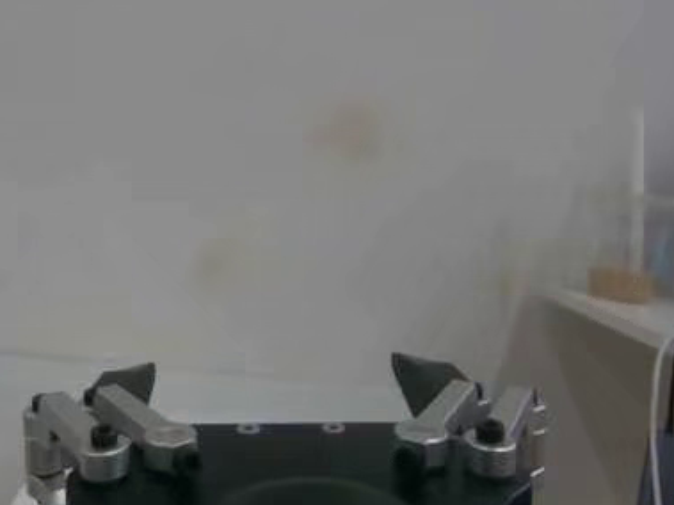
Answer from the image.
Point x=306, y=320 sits 759 mm from the camera.
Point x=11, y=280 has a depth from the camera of 673 mm.
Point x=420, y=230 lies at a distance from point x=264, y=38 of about 309 mm.
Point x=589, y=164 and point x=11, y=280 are 751 mm apart.
